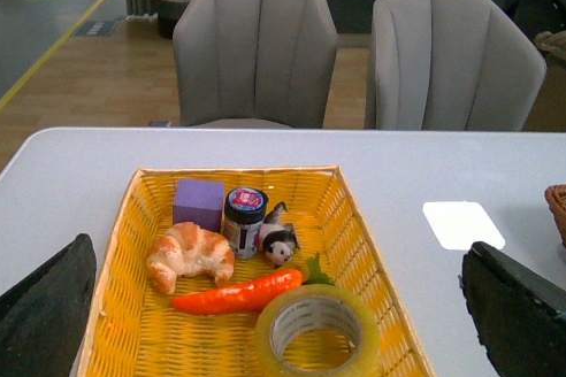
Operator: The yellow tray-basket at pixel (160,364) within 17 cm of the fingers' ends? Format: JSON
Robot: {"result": false}
